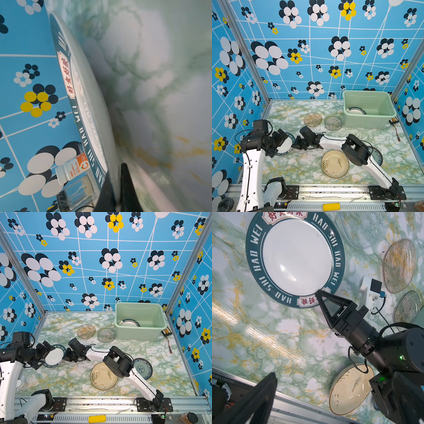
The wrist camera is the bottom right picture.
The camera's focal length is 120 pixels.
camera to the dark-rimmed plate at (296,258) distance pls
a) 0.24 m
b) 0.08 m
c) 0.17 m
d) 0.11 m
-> a)
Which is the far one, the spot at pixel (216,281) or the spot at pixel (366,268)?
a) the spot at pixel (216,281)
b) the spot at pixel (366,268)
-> b)
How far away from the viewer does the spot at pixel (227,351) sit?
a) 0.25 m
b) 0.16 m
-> a)
